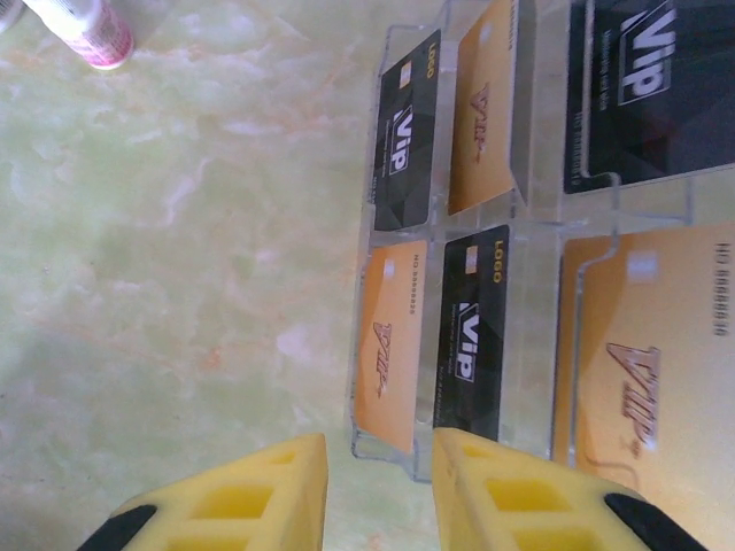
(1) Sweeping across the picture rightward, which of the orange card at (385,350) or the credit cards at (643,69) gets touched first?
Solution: The orange card
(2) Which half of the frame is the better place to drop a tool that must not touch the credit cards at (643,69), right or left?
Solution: Left
